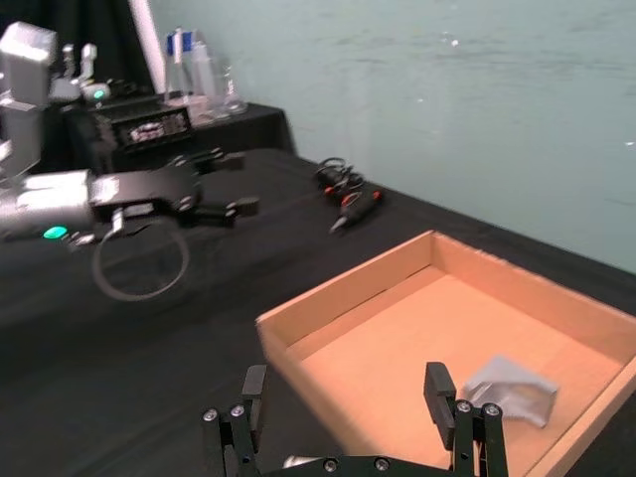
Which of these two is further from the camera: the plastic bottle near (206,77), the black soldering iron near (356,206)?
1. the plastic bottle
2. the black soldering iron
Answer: 1
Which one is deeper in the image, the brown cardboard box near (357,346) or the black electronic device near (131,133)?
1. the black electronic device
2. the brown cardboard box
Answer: 1
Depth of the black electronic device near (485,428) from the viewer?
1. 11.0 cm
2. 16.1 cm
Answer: 1
